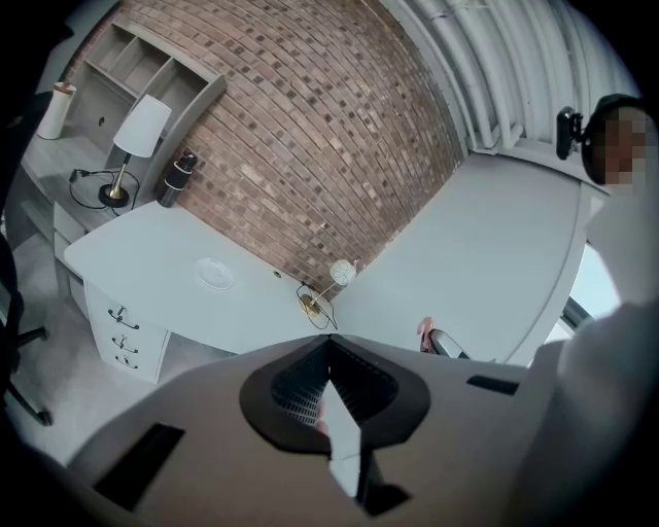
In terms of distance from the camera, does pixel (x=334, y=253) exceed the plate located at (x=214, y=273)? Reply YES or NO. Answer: YES
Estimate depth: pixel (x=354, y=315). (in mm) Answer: ~1098 millimetres
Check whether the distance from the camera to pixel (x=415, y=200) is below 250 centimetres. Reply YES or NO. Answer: YES
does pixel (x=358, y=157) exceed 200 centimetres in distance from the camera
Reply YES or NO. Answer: NO
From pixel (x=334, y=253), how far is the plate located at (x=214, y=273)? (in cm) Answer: ~72.2 centimetres
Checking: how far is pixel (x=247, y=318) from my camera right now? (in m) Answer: ~0.487 metres
